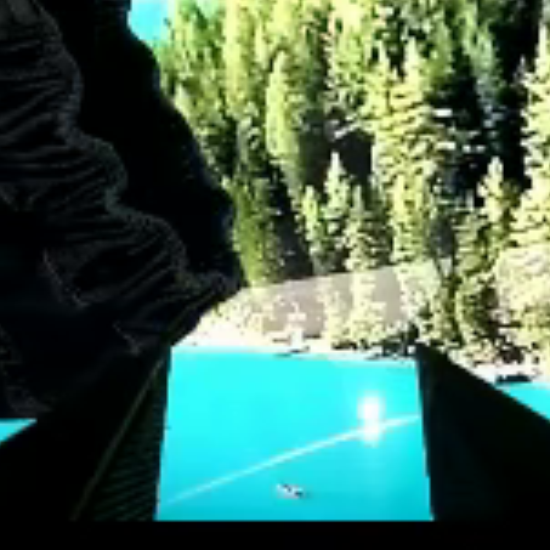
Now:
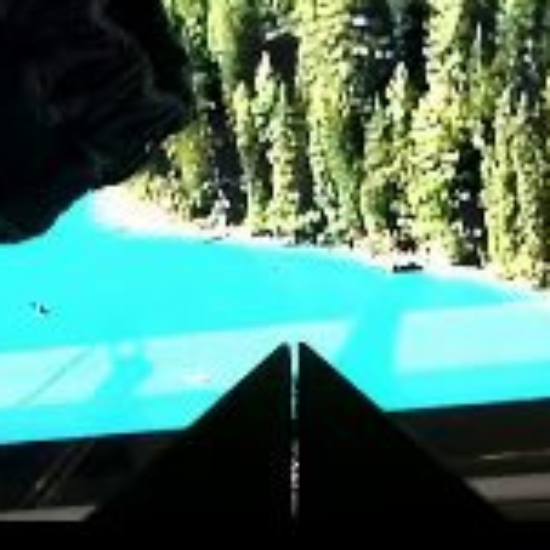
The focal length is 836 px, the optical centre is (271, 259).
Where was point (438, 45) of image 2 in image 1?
[539, 135]
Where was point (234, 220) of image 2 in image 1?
[312, 333]
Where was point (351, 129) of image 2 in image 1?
[440, 232]
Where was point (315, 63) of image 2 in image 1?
[393, 162]
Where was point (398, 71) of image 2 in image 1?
[492, 166]
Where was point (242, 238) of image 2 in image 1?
[322, 351]
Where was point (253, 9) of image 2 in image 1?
[316, 105]
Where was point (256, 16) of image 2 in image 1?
[321, 113]
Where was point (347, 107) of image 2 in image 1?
[434, 208]
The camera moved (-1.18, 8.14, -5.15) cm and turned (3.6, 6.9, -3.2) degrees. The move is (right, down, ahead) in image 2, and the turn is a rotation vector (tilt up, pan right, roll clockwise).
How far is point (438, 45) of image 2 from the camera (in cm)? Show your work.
Same point in image 1: (539, 135)
Lens distortion: small
Corrected for the turn = (539, 135) rotated by (-3.6, -6.9, 3.2) degrees = (435, 203)
Parallax in y = 203 - 45 = 158 px
Pixels from centre = 203 - 259 = -56 px
Depth = (focal length * move down - pixels from centre * move ahead) / parallax = (836 * 8.14 - (-56) * (-5.15)) / 158 = (6805.04 - 288.4) / 158 = 6516.64 / 158 = 41.2 cm
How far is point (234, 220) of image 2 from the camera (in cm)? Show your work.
Same point in image 1: (312, 333)
Lens distortion: small
Corrected for the turn = (312, 333) rotated by (-3.6, -6.9, 3.2) degrees = (205, 386)
Parallax in y = 386 - 220 = 166 px
Pixels from centre = 386 - 259 = 127 px
Depth = (focal length * move down - pixels from centre * move ahead) / parallax = (836 * 8.14 - 127 * (-5.15)) / 166 = (6805.04 - (-654.05)) / 166 = 7459.09 / 166 = 44.9 cm
